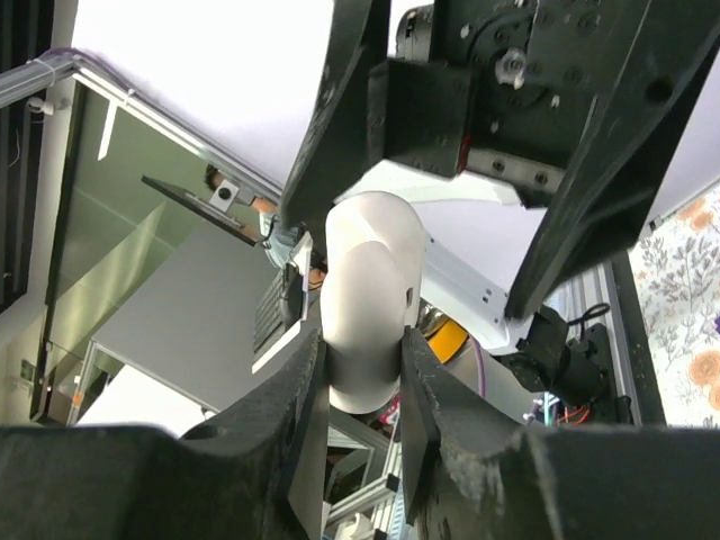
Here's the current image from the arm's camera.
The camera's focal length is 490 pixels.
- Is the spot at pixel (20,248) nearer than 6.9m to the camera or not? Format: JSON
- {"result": true}
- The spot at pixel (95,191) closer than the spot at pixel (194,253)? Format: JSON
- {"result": false}
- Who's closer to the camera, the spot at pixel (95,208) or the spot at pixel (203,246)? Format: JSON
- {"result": "spot at pixel (203,246)"}
